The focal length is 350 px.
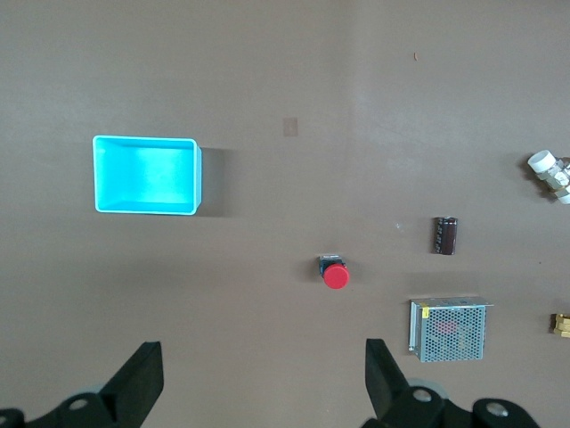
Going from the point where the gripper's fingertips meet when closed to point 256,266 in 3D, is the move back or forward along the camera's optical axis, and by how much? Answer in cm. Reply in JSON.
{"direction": "forward", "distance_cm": 42.3}

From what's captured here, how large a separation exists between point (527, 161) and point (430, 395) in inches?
24.35

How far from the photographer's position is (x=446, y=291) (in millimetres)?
608

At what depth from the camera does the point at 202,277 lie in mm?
586

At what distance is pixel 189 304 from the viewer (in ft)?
1.940

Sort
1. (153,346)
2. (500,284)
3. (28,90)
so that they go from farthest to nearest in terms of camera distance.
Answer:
1. (500,284)
2. (28,90)
3. (153,346)

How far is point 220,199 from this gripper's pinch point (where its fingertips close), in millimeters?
428

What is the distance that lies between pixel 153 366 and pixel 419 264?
54.0 centimetres

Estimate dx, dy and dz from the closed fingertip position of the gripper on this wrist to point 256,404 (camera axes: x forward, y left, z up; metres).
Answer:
(0.458, 0.046, -0.276)

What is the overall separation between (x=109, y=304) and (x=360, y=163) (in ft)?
1.597

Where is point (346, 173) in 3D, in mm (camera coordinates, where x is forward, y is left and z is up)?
(572, -96, 74)

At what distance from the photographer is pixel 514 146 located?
22.70 inches

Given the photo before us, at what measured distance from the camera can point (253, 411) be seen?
0.624 meters

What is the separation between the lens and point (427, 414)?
96 mm

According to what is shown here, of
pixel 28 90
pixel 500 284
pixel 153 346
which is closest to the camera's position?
pixel 153 346

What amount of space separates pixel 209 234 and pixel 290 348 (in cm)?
24.6

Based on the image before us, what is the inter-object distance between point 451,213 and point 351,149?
0.207 metres

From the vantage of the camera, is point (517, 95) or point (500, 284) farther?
point (500, 284)

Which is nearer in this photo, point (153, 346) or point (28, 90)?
point (153, 346)

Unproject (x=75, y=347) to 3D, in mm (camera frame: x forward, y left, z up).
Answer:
(593, 368, -224)

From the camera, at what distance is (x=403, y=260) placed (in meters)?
0.597

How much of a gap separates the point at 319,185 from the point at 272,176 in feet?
0.260

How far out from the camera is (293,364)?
0.614 metres

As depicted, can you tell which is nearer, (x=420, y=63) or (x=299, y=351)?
(x=420, y=63)

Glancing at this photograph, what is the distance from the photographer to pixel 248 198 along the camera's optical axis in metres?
0.571

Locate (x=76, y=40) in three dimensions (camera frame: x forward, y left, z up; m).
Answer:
(0.526, 0.326, 0.273)

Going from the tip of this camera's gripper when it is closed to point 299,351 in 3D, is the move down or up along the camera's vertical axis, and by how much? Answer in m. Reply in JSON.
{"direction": "down", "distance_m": 0.175}
